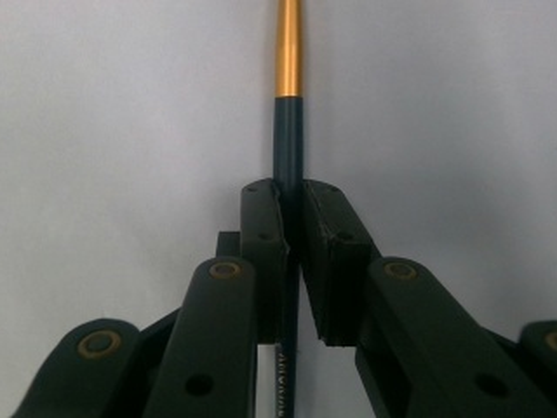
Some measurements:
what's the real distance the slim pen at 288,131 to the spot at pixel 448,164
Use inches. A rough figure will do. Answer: 2 inches
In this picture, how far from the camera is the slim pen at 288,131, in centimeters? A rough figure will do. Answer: 10 centimeters
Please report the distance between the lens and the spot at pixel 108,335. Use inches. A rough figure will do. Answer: 2 inches
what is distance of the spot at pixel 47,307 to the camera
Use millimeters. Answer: 108 millimeters
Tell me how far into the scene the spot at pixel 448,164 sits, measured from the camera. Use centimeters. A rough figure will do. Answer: 11 centimeters
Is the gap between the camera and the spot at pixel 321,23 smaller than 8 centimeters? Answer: no
